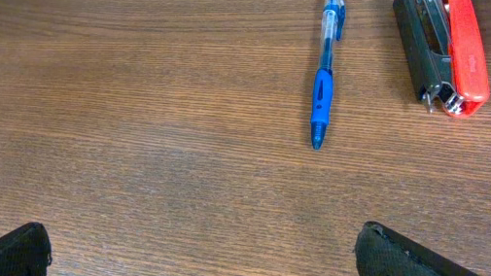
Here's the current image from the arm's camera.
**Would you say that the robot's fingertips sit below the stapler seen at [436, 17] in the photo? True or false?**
true

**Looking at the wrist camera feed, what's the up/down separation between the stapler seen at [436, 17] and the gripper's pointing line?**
up by 4.6 centimeters

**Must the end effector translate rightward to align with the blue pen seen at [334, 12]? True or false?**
true

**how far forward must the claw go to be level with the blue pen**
17.7 centimeters

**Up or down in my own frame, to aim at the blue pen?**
up

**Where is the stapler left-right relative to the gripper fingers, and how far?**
right by 15.0 centimeters

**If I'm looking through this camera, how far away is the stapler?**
20.4 centimeters

